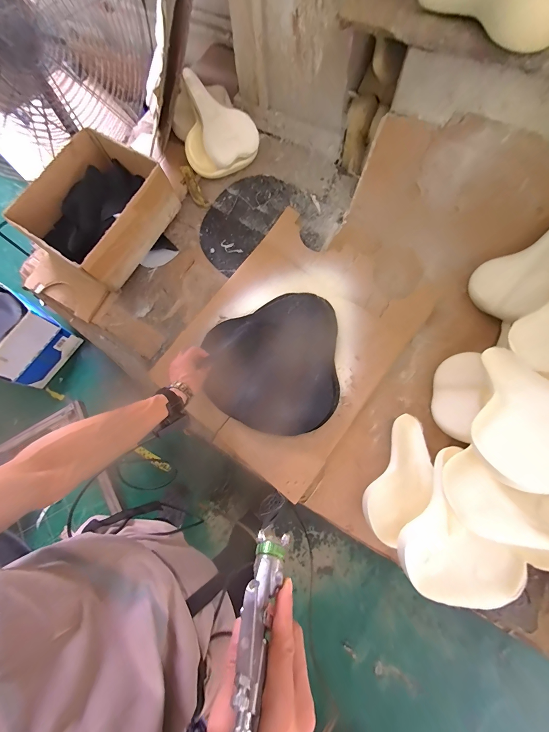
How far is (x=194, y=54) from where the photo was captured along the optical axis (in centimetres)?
109.4

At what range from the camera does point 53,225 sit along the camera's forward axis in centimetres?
81.9

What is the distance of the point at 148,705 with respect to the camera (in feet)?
0.862

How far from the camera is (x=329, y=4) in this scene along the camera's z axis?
2.097ft

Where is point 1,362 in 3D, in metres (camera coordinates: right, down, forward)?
(-1.259, -0.014, 1.337)

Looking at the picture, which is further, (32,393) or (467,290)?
(32,393)

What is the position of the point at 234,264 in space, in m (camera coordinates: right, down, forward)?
(-0.111, -0.285, 0.816)

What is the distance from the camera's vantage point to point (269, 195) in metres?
0.870

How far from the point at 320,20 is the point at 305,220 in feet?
1.347

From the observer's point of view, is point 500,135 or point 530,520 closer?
point 530,520

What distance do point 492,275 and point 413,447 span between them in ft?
1.559

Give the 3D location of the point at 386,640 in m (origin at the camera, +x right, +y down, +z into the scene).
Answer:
(0.454, 1.115, 1.181)

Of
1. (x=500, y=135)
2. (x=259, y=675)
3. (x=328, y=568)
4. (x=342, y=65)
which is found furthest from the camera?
(x=328, y=568)

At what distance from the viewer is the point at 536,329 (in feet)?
1.756

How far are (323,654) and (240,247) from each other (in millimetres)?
1601

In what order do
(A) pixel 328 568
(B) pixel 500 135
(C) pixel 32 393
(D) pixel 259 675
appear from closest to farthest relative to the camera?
(D) pixel 259 675 < (B) pixel 500 135 < (A) pixel 328 568 < (C) pixel 32 393

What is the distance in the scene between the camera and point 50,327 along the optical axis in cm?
142.7

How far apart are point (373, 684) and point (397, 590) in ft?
1.122

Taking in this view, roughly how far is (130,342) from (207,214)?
0.440 metres

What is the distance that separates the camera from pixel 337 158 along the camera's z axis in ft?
2.865

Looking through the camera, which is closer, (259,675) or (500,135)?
(259,675)

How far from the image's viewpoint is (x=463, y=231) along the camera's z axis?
0.732 m

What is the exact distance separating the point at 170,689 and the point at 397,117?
1.039 m
